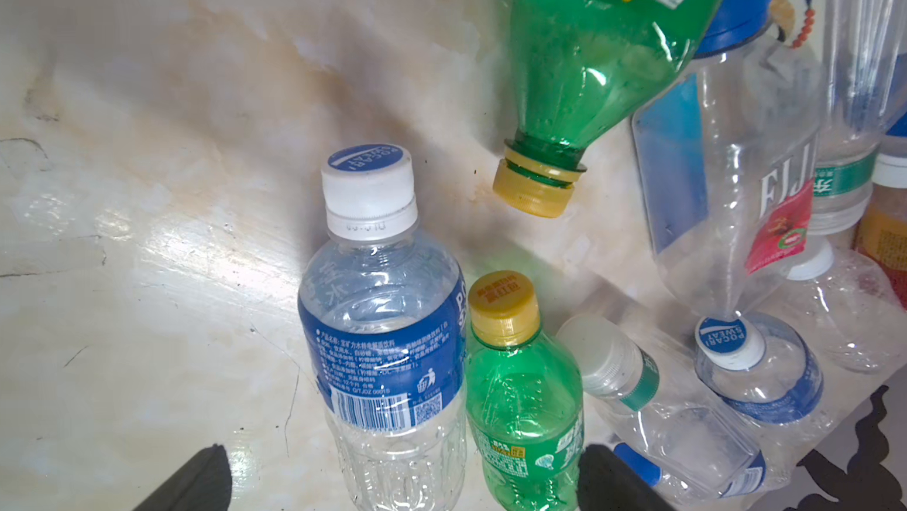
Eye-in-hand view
As seen in the frame, should the white cap @ (368, 172) be carried up or down to reach the blue label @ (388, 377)? Down.
To put the blue label at the yellow cap @ (501, 295), which way in the frame must it move? Answer with up or down. Up.
Can you confirm whether the white cap @ (368, 172) is narrower than 1cm? No.
